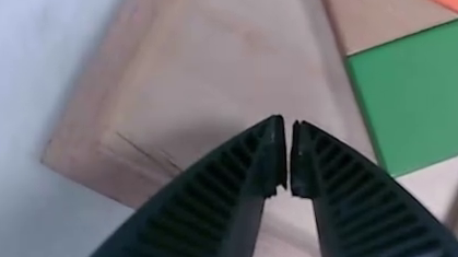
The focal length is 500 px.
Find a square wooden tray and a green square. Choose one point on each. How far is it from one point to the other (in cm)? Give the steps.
Square wooden tray: pixel (218, 43), depth ≈ 14.3 cm
Green square: pixel (430, 109), depth ≈ 13.4 cm
Offset across the image ≈ 6.2 cm
Depth offset = 14.3 − 13.4 = 0.9 cm
Total distance = √(offset across the image² + depth offset²) = √(6.2² + 0.9²) = 6.3 cm
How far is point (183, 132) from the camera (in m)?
0.140
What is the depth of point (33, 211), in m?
0.139
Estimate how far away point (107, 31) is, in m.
0.144
